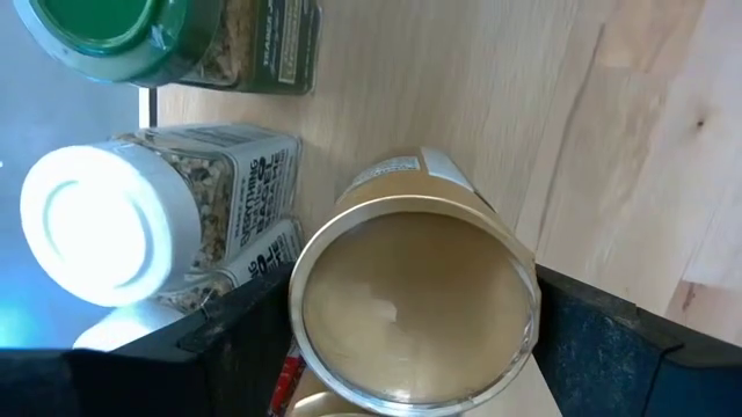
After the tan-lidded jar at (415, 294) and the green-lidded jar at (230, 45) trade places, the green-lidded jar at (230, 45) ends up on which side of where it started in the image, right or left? right
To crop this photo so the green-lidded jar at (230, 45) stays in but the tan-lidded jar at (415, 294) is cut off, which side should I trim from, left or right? right
